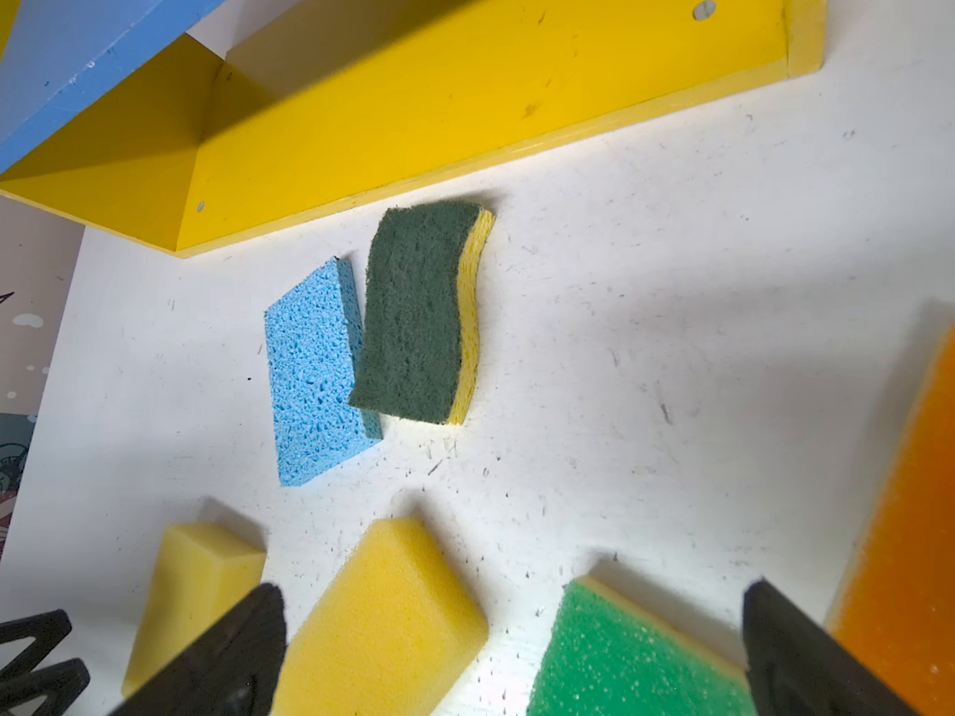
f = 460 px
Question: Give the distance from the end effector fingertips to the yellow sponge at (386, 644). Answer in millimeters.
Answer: 144 millimetres

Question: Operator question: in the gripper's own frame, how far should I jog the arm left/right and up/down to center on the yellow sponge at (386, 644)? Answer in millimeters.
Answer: 58 millimetres to the left, then 115 millimetres down

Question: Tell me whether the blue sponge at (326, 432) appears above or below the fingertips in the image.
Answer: above

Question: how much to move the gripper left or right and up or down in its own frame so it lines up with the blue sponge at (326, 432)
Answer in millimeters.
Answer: 112 millimetres to the left, then 77 millimetres down

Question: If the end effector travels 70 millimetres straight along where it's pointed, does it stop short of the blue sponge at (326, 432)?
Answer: yep

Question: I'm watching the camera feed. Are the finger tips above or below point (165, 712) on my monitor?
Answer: above

